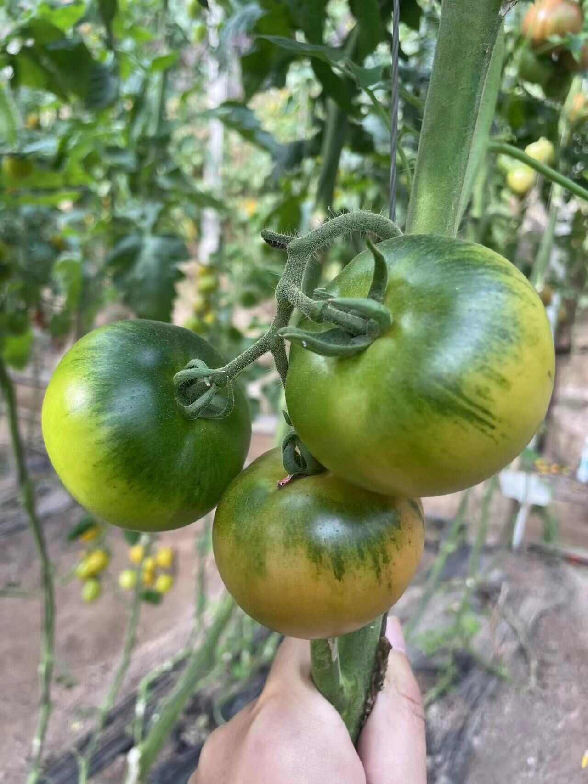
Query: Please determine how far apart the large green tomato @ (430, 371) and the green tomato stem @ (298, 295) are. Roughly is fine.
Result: 4 cm.
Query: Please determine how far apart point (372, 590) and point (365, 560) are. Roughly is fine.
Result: 1 cm.
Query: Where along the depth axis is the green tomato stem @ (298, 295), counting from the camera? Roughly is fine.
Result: 21 cm.
